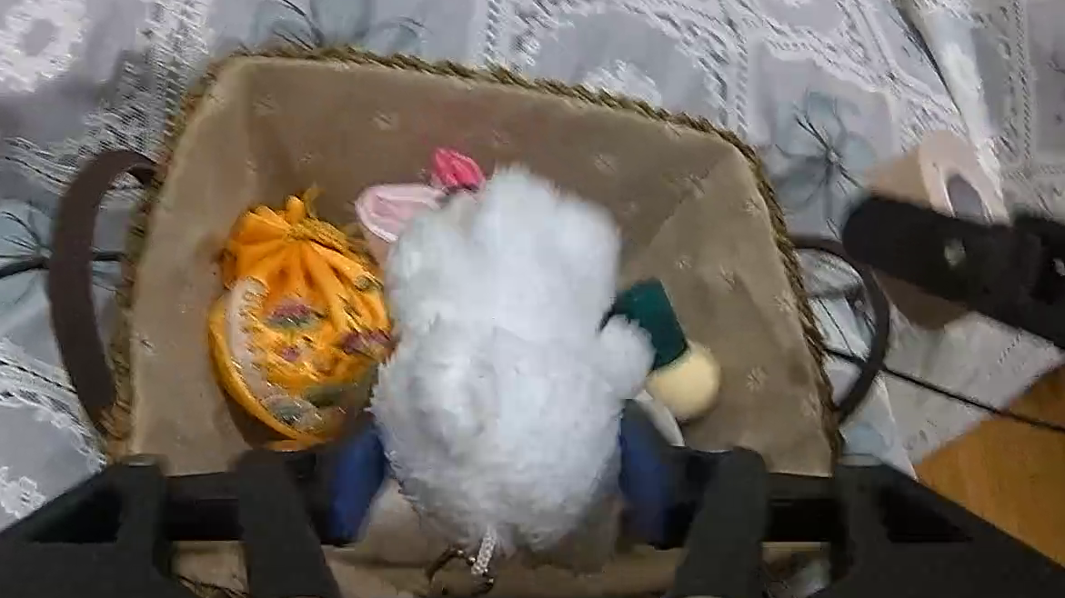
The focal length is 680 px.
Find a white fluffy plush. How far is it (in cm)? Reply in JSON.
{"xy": [505, 354], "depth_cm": 13.0}
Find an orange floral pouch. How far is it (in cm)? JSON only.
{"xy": [300, 320], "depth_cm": 21.0}
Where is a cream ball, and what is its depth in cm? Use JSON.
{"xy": [682, 374], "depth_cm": 25.2}
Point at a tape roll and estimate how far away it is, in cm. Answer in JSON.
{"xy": [946, 183], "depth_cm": 14.0}
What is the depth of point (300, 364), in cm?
20.3
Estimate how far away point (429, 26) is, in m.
0.25
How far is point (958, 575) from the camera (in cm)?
5.5
